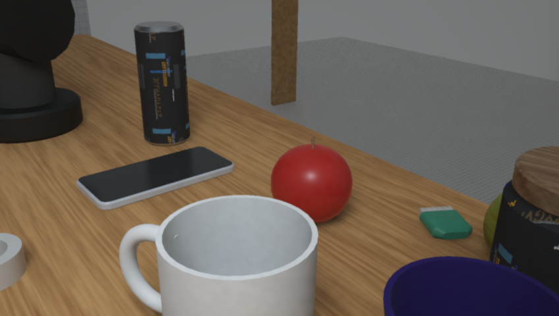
how about the phone at pixel column 153, row 177, is it farther than 0.8 metres from the camera
Write 1 for yes and 0 for no.
0
For the log: distance between the phone at pixel column 153, row 177 and the mug at pixel column 228, row 251 in m? Roughly is fine. Just the number.
0.21
What is the depth value of the spot at pixel column 235, row 244 in m? Roughly is fine. Just the number.
0.31
which one is more distant the can at pixel column 163, row 82 or the mug at pixel column 228, row 251
can
depth of the plug at pixel column 444, row 222
(in m) Roughly is fine. Just the number.
0.42
What's the distance from my viewpoint to the spot at pixel column 39, row 106 in m? Roughly is fine. Just the number.
0.61
